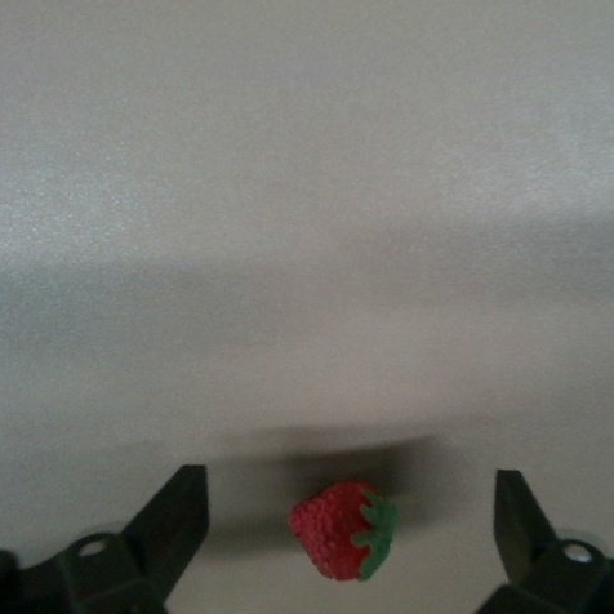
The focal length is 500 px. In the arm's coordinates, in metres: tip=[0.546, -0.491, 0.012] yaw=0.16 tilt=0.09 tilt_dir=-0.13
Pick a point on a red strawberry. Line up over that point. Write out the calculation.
Red strawberry: pixel (343, 526)
Where the gripper would land: (351, 499)
Offset right in the image ≈ -0.002 m
Offset up in the image ≈ -0.007 m
Image right, in the arm's axes = (cos(yaw), sin(yaw)) = (cos(0.16), sin(0.16)) = (0.987, 0.159)
Image up, in the arm's axes = (-sin(yaw), cos(yaw)) = (-0.159, 0.987)
Move = offset right × image right + offset up × image up = -0.002 × (0.987, 0.159) + (-0.007) × (-0.159, 0.987) = (-0.001, -0.007) m
Target = tip + move = (0.546, -0.491) + (-0.001, -0.007) = (0.545, -0.498) m
Length of the move = √((-0.001)² + (-0.007)²) = 0.007 m
Already lined up (within 0.02 m)? 0.007 < 0.02, so yes
